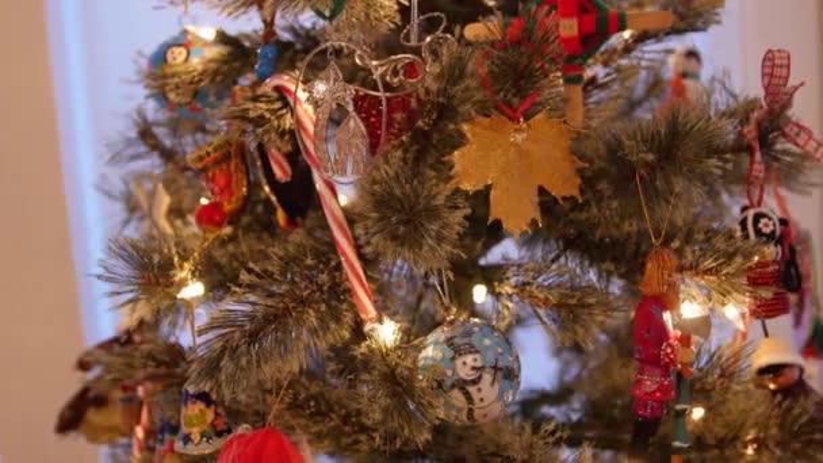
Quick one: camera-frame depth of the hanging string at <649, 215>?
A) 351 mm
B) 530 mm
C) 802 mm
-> C) 802 mm
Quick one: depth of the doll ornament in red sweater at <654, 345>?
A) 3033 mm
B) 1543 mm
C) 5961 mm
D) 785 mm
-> D) 785 mm
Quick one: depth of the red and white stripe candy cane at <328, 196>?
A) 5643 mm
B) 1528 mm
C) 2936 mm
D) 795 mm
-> D) 795 mm
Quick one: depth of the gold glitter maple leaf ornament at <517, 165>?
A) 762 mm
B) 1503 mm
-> A) 762 mm
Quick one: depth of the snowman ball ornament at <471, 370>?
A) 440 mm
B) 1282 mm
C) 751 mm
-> C) 751 mm
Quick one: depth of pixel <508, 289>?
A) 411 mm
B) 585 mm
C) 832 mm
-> C) 832 mm
